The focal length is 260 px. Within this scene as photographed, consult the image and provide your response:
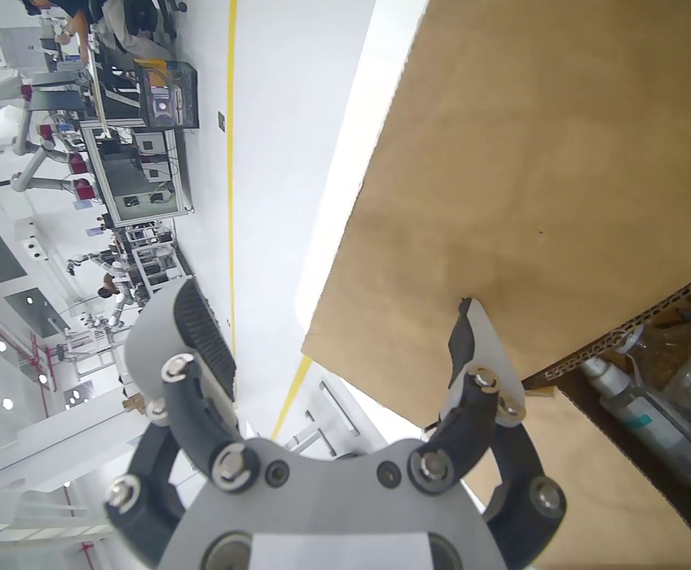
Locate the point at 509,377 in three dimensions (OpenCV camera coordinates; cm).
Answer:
(5.6, 3.2, 9.0)

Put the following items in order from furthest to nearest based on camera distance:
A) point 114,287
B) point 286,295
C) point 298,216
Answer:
point 114,287
point 286,295
point 298,216

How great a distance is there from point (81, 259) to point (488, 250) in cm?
586.2

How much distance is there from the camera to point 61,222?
13.256 ft

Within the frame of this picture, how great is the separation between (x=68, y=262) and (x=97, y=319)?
1.011 m

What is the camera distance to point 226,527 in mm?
48

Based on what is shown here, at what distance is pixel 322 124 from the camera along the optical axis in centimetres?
122.2

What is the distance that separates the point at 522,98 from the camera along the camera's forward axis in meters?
0.076

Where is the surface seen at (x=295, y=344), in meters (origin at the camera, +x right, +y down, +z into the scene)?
(-0.430, 0.512, 2.254)

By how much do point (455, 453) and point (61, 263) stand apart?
6528 millimetres

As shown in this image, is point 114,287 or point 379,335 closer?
point 379,335

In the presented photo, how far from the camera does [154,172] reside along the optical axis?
273.7 centimetres

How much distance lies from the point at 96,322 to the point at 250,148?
4.465 metres

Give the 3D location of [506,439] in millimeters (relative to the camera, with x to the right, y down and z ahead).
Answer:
(49, 47, 78)

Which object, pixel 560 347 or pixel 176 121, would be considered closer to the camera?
pixel 560 347

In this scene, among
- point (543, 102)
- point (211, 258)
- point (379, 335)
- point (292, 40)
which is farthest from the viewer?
point (211, 258)

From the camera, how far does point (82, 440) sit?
4.358m

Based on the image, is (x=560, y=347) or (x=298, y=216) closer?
(x=560, y=347)

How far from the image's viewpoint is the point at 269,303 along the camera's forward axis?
239.9 centimetres

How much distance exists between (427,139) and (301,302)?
56.9 centimetres

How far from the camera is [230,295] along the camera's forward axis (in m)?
3.270

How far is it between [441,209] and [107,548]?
7.738 metres

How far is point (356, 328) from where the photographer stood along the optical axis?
0.557 feet
